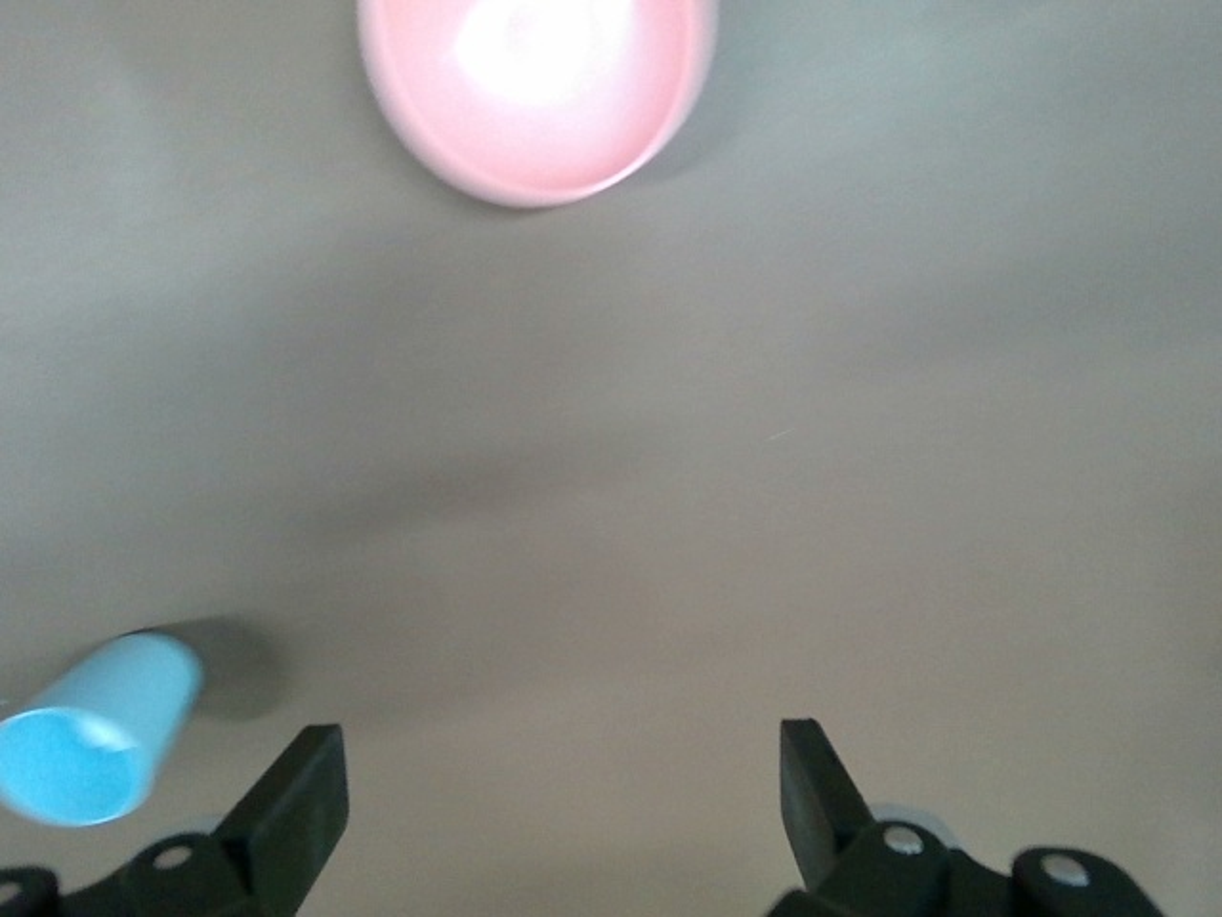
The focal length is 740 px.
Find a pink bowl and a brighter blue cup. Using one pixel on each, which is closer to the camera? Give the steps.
Pink bowl: at (531, 104), depth ≈ 33.5 cm
Brighter blue cup: at (83, 753), depth ≈ 39.9 cm
Compare the depths: 33.5 < 39.9
Closer: pink bowl
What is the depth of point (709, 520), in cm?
43.4
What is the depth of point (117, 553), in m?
0.424
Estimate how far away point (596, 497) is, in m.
0.425
